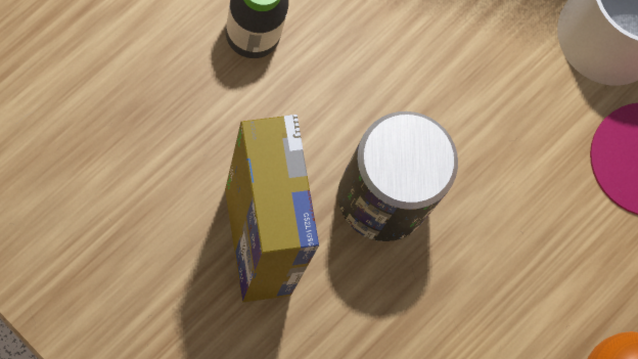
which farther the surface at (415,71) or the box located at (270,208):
the surface at (415,71)
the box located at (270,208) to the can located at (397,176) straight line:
124 millimeters
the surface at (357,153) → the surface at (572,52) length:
245 millimeters
